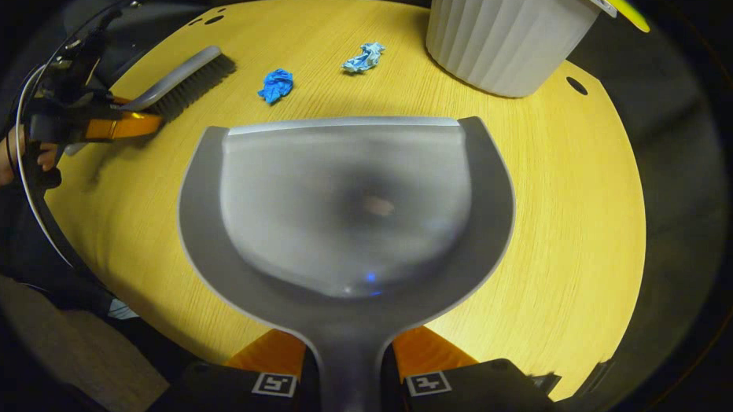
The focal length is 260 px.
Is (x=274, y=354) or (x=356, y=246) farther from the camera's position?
(x=356, y=246)

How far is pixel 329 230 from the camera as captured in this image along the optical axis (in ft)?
0.548

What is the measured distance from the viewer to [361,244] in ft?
0.541

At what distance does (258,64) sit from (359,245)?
1.088 feet

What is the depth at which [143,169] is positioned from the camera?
0.232 m

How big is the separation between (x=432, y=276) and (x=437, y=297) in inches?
1.04

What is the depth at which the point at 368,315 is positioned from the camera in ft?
0.420

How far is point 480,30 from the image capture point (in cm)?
18.8

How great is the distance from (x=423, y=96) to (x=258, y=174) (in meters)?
0.220

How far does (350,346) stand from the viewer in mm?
101

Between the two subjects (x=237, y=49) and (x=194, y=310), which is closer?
(x=194, y=310)

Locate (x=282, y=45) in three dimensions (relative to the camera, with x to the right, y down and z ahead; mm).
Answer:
(-127, -290, 307)

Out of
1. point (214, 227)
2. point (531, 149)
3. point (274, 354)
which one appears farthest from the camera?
point (531, 149)

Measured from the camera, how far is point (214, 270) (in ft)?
0.388

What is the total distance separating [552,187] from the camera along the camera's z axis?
0.777 feet

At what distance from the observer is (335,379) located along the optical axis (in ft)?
0.264

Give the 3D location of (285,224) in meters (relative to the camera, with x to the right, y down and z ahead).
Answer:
(-0.055, 0.015, 0.165)

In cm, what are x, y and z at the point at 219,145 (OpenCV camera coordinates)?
(-11.2, -5.3, 16.4)

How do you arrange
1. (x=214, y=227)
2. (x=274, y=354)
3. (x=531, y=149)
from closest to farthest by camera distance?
(x=274, y=354), (x=214, y=227), (x=531, y=149)

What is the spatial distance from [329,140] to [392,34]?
31.4 cm

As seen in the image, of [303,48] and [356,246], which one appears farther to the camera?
[303,48]

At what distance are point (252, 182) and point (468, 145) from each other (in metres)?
0.165

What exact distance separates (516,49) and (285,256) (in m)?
0.320
